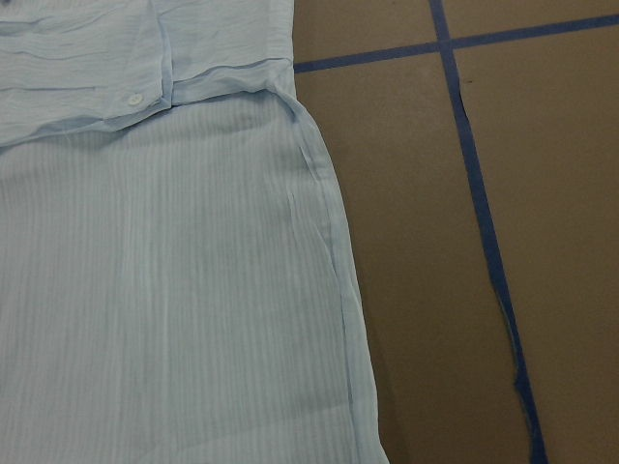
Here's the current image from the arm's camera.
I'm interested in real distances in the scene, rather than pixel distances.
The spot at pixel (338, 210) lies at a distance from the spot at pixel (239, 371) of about thirteen centimetres.
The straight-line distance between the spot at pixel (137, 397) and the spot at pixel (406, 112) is twenty-eight centimetres.
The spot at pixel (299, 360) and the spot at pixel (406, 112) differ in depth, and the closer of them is the spot at pixel (299, 360).
